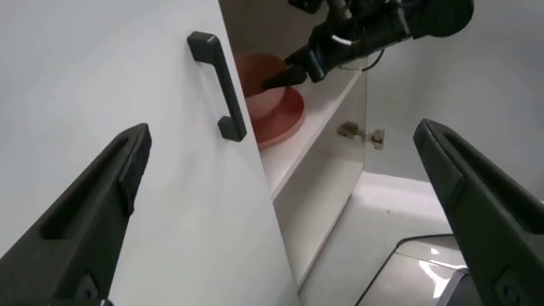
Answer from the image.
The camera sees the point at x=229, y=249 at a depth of 354 mm.
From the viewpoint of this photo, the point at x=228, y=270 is 361 mm away.
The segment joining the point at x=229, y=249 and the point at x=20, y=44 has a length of 260 mm.
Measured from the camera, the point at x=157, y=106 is 231 mm away.
